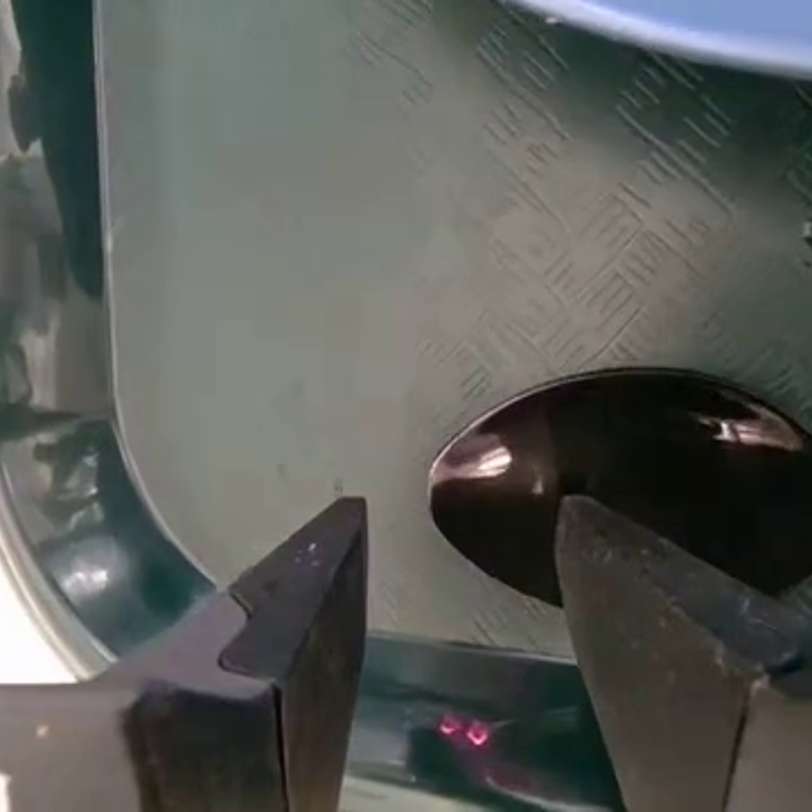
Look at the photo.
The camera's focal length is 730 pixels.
Prompt: How far does the TCP still need to travel forward to reach the level of the spoon located at (655, 440)?
Response: Approx. 0.8 cm.

Prompt: Are you pointing at the spoon located at (655, 440) closely enough that the miss is under 1.5 cm?
Response: No.

